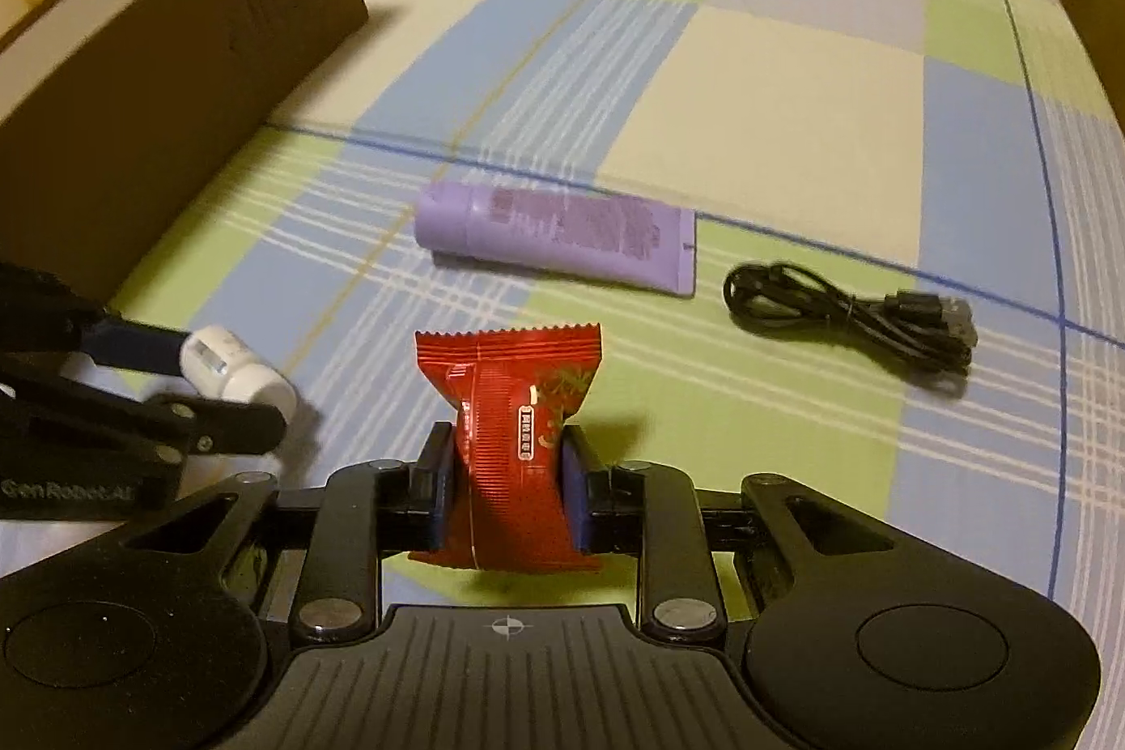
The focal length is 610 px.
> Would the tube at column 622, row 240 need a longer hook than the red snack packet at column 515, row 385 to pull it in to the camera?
yes
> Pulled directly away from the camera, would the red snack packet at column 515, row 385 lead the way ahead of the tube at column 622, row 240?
no
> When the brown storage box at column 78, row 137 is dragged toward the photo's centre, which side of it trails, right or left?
left
